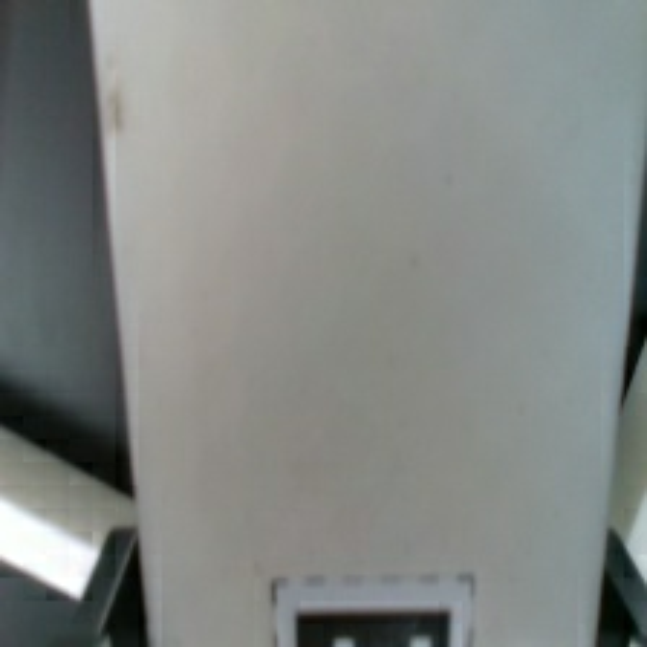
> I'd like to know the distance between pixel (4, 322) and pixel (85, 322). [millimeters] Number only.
42
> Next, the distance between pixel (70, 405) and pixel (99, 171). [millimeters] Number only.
74
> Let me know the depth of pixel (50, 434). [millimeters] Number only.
244
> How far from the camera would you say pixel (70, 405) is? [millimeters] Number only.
242
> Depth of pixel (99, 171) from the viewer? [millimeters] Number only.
220
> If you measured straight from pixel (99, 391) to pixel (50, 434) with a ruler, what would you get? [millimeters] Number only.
31
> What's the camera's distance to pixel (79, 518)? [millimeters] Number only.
238
